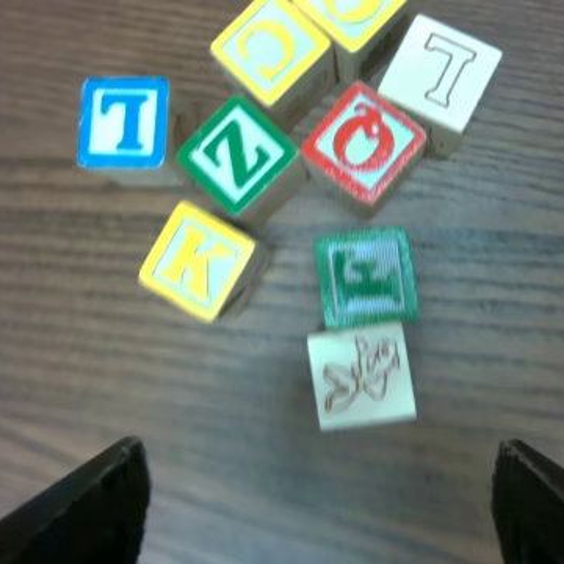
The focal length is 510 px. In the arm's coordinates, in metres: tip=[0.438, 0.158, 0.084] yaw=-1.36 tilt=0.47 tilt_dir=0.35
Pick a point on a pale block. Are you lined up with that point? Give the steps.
Pale block: pixel (359, 362)
Where the gripper would land: (333, 400)
Offset right in the image: about 0.008 m
Offset up in the image: about 0.012 m
Image right, in the arm's axes = (cos(yaw), sin(yaw)) = (cos(-1.36), sin(-1.36)) = (0.209, -0.978)
Image up, in the arm's axes = (-sin(yaw), cos(yaw)) = (0.978, 0.209)
Move = offset right * image right + offset up * image up = 0.008 * (0.209, -0.978) + 0.012 * (0.978, 0.209) = (0.013, -0.005) m
Target = tip + move = (0.438, 0.158) + (0.013, -0.005) = (0.451, 0.153) m
Length of the move = sqrt(0.013^2 + (-0.005)^2) = 0.014 m
Lined up (within 0.02 m)? 0.014 < 0.02, so yes
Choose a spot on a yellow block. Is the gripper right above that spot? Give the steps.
Yellow block: pixel (202, 249)
Where the gripper would land: (333, 400)
Offset right in the image: about -0.042 m
Offset up in the image: about 0.047 m
Image right, in the arm's axes = (cos(yaw), sin(yaw)) = (cos(-1.36), sin(-1.36)) = (0.209, -0.978)
Image up, in the arm's axes = (-sin(yaw), cos(yaw)) = (0.978, 0.209)
Move = offset right * image right + offset up * image up = -0.042 * (0.209, -0.978) + 0.047 * (0.978, 0.209) = (0.037, 0.051) m
Target = tip + move = (0.438, 0.158) + (0.037, 0.051) = (0.475, 0.209) m
Length of the move = sqrt(0.037^2 + 0.051^2) = 0.063 m
Lined up (within 0.02 m)? 0.063 >= 0.02, so no
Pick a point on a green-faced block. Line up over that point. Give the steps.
Green-faced block: pixel (362, 257)
Where the gripper would land: (333, 400)
Offset right in the image: about 0.009 m
Offset up in the image: about 0.044 m
Image right, in the arm's axes = (cos(yaw), sin(yaw)) = (cos(-1.36), sin(-1.36)) = (0.209, -0.978)
Image up, in the arm's axes = (-sin(yaw), cos(yaw)) = (0.978, 0.209)
Move = offset right * image right + offset up * image up = 0.009 * (0.209, -0.978) + 0.044 * (0.978, 0.209) = (0.045, 0.000) m
Target = tip + move = (0.438, 0.158) + (0.045, 0.000) = (0.483, 0.158) m
Length of the move = sqrt(0.045^2 + 0.000^2) = 0.045 m
Lined up already (within 0.02 m)? 0.045 >= 0.02, so no
